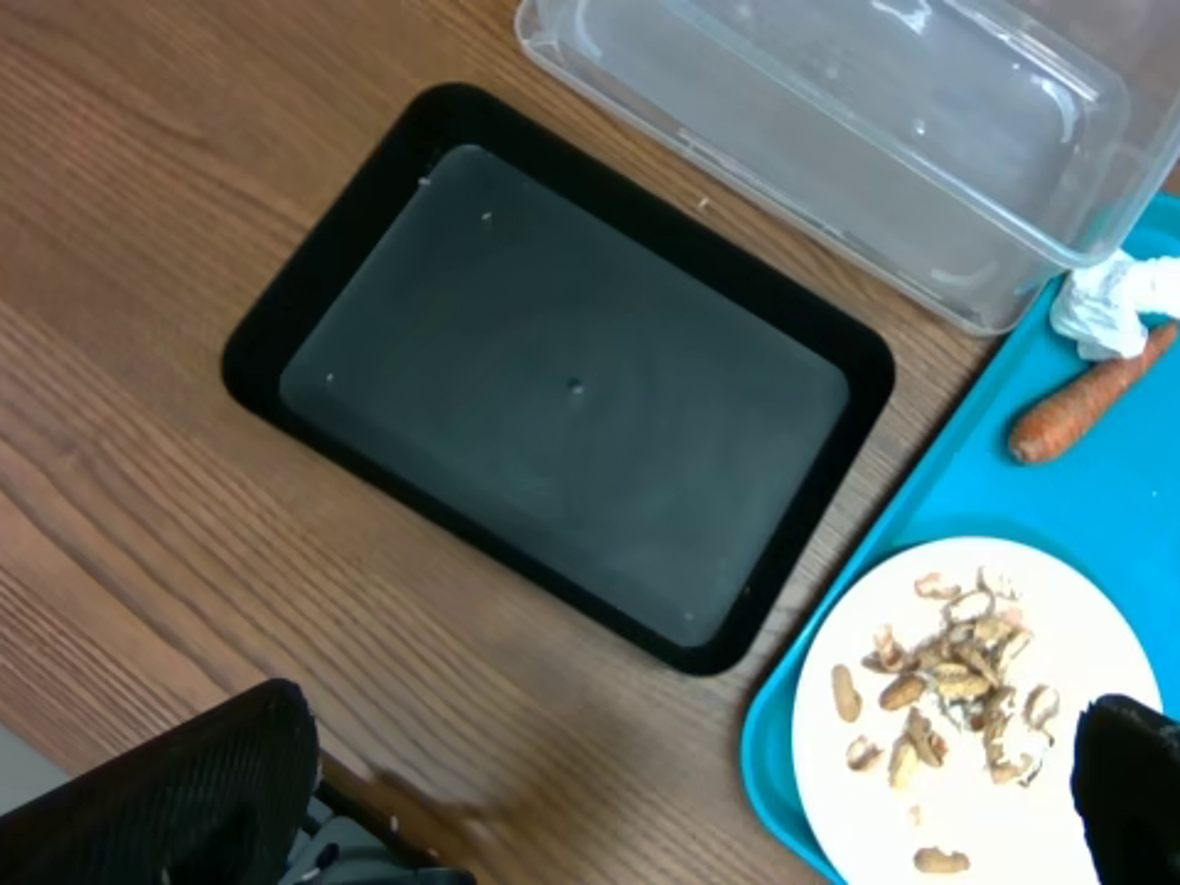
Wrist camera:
How far into the scene is the black tray @ (x=512, y=340), counting from the camera? Answer: approx. 399 mm
Depth to the plate @ (x=1009, y=824), please. Answer: approx. 383 mm
the black tray @ (x=512, y=340) how wide Answer: approx. 190 mm
What's the overall length of the black tray @ (x=512, y=340)? Answer: approx. 276 mm
